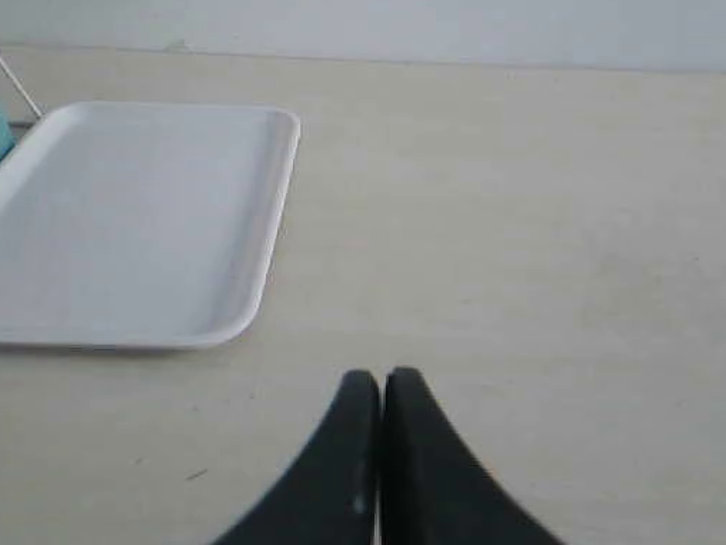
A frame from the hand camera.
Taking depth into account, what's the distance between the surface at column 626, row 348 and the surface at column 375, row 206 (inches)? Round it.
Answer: 7
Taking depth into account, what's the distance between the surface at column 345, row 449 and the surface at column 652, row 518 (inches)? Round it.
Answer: 10
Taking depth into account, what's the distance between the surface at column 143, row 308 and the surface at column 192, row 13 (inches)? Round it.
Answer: 14
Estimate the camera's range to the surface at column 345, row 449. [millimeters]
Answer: 90
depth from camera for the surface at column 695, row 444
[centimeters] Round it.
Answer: 32
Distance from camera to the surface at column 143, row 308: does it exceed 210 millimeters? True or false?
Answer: True.
